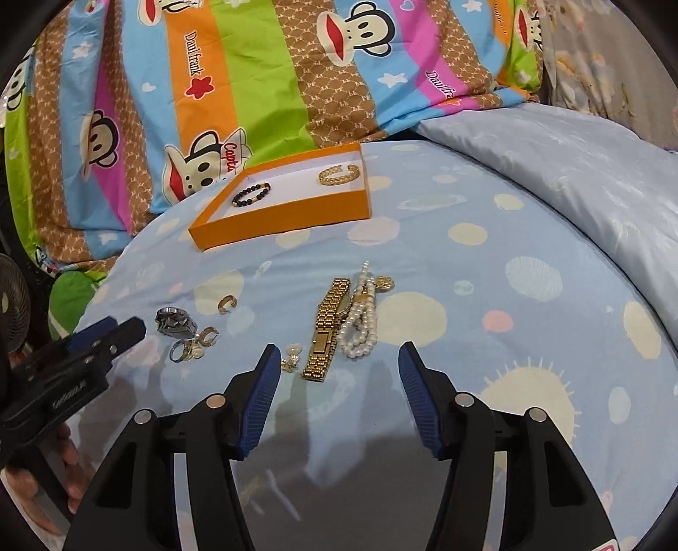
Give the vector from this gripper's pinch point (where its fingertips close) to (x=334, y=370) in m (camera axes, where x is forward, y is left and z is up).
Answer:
(0.015, 0.005, -0.012)

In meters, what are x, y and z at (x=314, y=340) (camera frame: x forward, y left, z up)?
(0.159, 0.016, -0.034)

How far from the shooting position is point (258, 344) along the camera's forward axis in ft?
0.55

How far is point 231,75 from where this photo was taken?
0.41 metres

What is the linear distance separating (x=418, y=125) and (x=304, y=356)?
487mm

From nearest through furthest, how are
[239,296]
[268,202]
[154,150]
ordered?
[239,296]
[268,202]
[154,150]

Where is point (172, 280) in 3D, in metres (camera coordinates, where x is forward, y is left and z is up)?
(0.255, 0.192, 0.006)

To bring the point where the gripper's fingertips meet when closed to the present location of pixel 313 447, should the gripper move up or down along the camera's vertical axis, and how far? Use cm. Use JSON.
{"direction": "down", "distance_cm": 4.5}

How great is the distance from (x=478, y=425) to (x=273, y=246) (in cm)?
23.1

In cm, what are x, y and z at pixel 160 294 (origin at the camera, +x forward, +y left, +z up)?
(24.0, 19.9, -1.0)

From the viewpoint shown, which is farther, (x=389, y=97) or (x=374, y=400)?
(x=389, y=97)

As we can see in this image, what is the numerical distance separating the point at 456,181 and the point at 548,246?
14.9 centimetres

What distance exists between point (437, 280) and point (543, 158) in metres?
0.26

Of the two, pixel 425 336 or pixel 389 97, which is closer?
pixel 425 336

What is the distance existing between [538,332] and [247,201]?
368 millimetres

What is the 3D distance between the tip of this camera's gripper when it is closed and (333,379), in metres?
0.02

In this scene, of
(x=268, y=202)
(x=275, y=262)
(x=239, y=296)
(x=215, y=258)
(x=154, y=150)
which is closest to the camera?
(x=239, y=296)

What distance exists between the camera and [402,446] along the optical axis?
0.11 metres

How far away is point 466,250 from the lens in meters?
0.19

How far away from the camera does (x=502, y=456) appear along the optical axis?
0.09 m

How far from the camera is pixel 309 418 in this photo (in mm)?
126

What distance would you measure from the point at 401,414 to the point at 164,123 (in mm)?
644

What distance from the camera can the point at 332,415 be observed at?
0.12 m

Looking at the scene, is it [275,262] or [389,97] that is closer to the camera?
[275,262]

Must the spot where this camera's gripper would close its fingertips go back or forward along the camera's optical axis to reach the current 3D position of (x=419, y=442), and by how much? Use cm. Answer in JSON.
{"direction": "back", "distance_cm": 2.4}

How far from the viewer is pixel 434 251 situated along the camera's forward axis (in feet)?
0.65

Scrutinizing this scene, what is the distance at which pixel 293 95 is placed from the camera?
441mm
